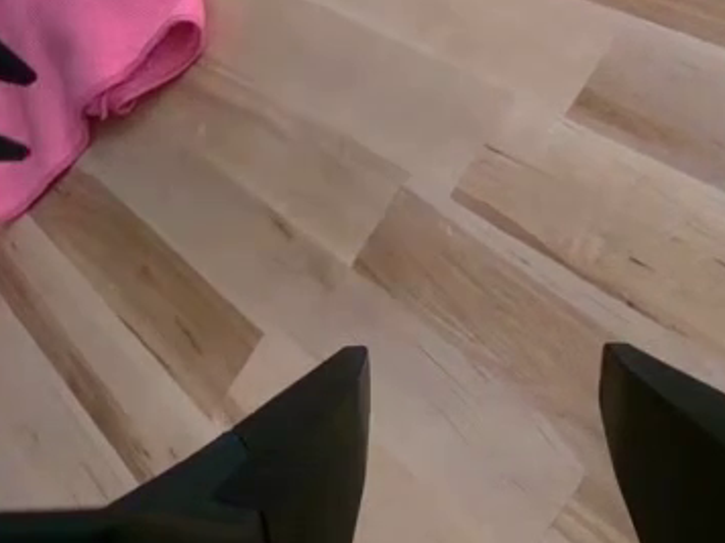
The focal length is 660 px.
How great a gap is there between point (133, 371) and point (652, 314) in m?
0.235

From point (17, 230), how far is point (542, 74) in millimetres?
316

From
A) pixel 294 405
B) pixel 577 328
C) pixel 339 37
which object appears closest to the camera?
pixel 294 405

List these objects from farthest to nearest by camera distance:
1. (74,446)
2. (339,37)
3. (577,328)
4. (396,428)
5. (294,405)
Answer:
(74,446)
(339,37)
(396,428)
(577,328)
(294,405)

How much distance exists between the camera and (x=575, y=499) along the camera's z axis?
20.1 cm

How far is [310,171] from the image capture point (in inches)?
11.54

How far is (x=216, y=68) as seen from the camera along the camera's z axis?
0.345 metres

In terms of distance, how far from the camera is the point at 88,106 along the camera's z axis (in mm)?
364

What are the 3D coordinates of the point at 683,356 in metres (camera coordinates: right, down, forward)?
(0.098, 0.026, 0.194)

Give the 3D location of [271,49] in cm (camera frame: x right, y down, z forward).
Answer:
(-4.3, -10.9, 32.6)

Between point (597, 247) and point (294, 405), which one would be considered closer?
point (294, 405)

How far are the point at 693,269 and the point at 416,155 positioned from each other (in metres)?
0.115

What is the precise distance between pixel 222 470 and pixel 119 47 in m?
0.335

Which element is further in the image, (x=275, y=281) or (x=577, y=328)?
(x=275, y=281)

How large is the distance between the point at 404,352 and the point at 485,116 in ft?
0.315

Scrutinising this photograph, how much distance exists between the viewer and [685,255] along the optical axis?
200 mm

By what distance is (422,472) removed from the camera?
9.10 inches

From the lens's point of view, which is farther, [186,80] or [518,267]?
[186,80]

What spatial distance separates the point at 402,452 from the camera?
23.8cm

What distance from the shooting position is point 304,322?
0.275m

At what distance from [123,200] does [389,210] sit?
6.48 inches

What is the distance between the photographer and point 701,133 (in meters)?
0.206

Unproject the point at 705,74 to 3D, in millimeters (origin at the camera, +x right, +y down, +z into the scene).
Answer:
(115, -67, 210)
